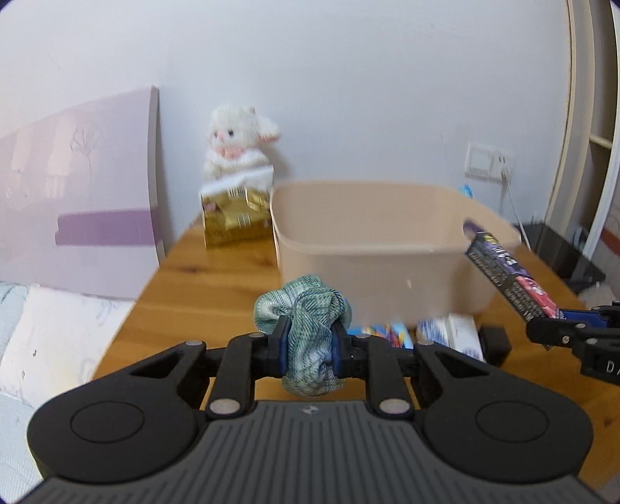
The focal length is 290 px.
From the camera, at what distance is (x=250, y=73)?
0.548m

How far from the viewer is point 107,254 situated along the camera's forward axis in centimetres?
62.8

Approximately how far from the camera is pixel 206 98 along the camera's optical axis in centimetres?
56.9

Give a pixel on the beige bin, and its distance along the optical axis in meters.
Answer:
(372, 240), 0.455 meters

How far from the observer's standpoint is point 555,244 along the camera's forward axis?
0.621 metres

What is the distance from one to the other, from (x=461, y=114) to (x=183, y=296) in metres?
0.721

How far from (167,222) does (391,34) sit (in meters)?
0.737

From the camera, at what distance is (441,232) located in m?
0.450

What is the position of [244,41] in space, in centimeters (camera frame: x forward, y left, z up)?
(50.6, 14.7, 47.3)

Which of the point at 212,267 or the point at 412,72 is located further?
the point at 412,72

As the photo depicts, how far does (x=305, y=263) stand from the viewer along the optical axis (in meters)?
0.242

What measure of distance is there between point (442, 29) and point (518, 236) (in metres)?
0.558

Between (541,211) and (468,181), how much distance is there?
343 millimetres

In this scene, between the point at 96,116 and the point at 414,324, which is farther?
the point at 96,116

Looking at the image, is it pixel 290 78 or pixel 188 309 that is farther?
pixel 290 78

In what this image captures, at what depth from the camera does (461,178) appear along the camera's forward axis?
2.229 feet

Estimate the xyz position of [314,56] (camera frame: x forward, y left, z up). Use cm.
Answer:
(53.3, -0.8, 43.5)

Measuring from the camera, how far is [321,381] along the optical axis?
12.1cm
